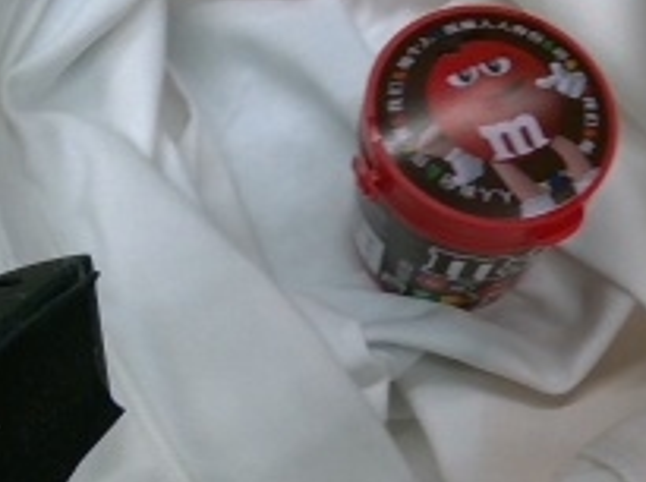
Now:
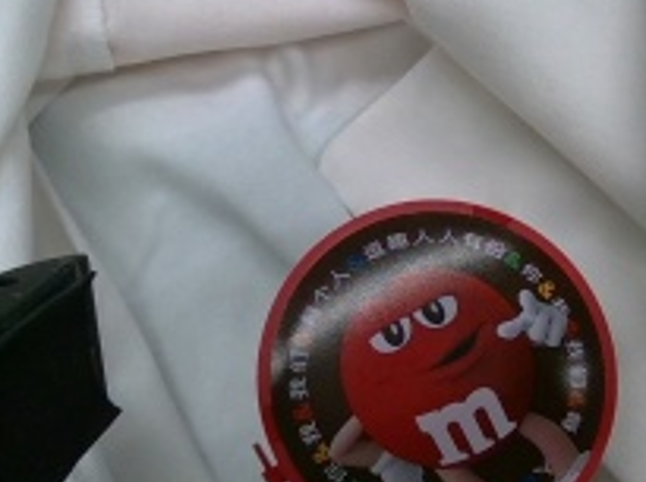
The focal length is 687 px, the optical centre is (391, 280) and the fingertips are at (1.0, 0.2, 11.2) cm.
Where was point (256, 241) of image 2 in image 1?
[324, 108]
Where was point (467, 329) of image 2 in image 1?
[516, 78]
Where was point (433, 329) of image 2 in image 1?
[493, 76]
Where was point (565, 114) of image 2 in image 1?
[576, 15]
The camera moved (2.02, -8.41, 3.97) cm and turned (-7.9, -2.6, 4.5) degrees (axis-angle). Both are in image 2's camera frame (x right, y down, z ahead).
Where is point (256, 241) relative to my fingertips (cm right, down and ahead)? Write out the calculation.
In image 1: (324, 108)
Lens distortion: small
With the camera's turn undone = (324, 108) rotated by (7.9, 2.6, -4.5) degrees = (335, 9)
Disparity in y = 9 − 241 = -232 px
Pixels from centre = 9 − 280 = -271 px
Depth = (focal length × move down − pixels from centre × move ahead) ÷ disparity = (687 × (-8.41) − (-271) × 3.97) ÷ (-232) = (-5777.67 − (-1075.87)) ÷ (-232) = -4701.8 ÷ (-232) = 20.3 cm
Right of the camera = (x − centre x) × depth ÷ focal length = (256 − 391) × 20.3 ÷ 687 = -4.0 cm
Down from the camera = (y − centre y) × depth ÷ focal length = (241 − 280) × 20.3 ÷ 687 = -1.2 cm
From the fingertips = (right, down, depth) − fingertips = (-4.0, -1.2, 20.3) − (1.0, 0.2, 11.2) = (-5.0, -1.4, 9.1) cm
Between the fingers? no
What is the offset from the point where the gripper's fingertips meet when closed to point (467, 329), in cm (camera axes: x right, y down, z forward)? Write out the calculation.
In image 1: (516, 78)
Lens distortion: small
With the camera's turn undone = (516, 78) rotated by (7.9, 2.6, -4.5) degrees = (535, -44)
Disparity in y = -44 − 329 = -373 px
Pixels from centre = -44 − 280 = -324 px
Depth = (focal length × move down − pixels from centre × move ahead) ÷ disparity = (687 × (-8.41) − (-324) × 3.97) ÷ (-373) = (-5777.67 − (-1286.28)) ÷ (-373) = -4491.39 ÷ (-373) = 12.0 cm
Right of the camera = (x − centre x) × depth ÷ focal length = (467 − 391) × 12.0 ÷ 687 = 1.3 cm
Down from the camera = (y − centre y) × depth ÷ focal length = (329 − 280) × 12.0 ÷ 687 = 0.9 cm
From the fingertips = (right, down, depth) − fingertips = (1.3, 0.9, 12.0) − (1.0, 0.2, 11.2) = (0.3, 0.7, 0.8) cm
Between the fingers? maybe
